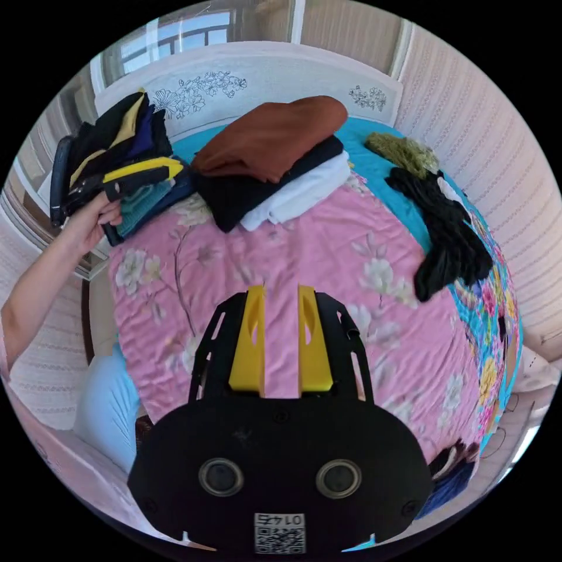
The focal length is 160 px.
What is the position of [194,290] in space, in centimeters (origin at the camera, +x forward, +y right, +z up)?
(36.4, -20.7, -1.1)

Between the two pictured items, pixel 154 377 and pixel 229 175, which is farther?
pixel 229 175

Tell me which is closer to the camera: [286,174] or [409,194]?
[286,174]

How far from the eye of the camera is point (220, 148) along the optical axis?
338 mm

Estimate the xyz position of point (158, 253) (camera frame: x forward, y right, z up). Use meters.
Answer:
(0.387, -0.347, 0.091)

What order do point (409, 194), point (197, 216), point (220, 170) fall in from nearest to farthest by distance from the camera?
1. point (220, 170)
2. point (197, 216)
3. point (409, 194)

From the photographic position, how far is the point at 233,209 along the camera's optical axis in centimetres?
38.4

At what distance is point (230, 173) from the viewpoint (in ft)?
1.146

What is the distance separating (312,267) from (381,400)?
1.299 feet

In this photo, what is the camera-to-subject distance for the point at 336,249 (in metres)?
0.421

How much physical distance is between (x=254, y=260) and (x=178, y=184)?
1.292 ft

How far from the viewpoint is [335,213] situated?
0.459 metres

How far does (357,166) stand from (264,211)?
1.898 ft

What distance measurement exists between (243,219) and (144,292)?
0.338 meters

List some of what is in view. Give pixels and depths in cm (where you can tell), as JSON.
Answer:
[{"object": "dark brown pants", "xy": [269, 137]}, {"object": "pink bedspread", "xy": [327, 257], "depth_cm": 41.2}, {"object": "white headboard", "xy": [263, 67]}, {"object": "white folded garment", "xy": [298, 196], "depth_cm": 39.3}]

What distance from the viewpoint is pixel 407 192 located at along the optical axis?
0.544 metres

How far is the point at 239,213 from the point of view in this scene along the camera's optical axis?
15.11 inches

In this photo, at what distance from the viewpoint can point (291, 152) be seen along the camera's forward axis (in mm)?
304
